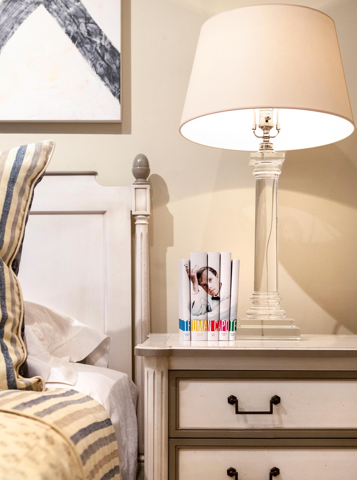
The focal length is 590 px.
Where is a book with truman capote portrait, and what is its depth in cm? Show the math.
Position in the image: (199, 294)
Edges: (198, 251), (199, 339)
Span in the image = √((199 − 198)² + (339 − 251)²) = 88 px
Physical span ≈ 19.6 cm
Depth = focal length × physical span / span in the image = 590 × 19.6 / 88 = 131.4 cm
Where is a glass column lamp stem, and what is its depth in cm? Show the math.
Position in the image: (265, 244)
Edges: (265, 108), (267, 339)
Span in the image = √((267 − 265)² + (339 − 108)²) = 231 px
Physical span ≈ 54.6 cm
Depth = focal length × physical span / span in the image = 590 × 54.6 / 231 = 139.5 cm
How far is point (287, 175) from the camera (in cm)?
163.5
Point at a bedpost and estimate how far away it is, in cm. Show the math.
Position in the image: (141, 278)
Edges: (141, 153), (141, 460)
Span in the image = 460 − 153 = 307 px
Physical span ≈ 80.9 cm
Depth = focal length × physical span / span in the image = 590 × 80.9 / 307 = 155.5 cm
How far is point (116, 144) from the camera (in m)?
1.64
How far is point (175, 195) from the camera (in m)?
1.63
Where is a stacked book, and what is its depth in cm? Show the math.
Position in the image: (208, 296)
Edges: (206, 339), (209, 252)
Span in the image = √((209 − 206)² + (339 − 252)²) = 87 px
Physical span ≈ 19.7 cm
Depth = focal length × physical span / span in the image = 590 × 19.7 / 87 = 133.6 cm
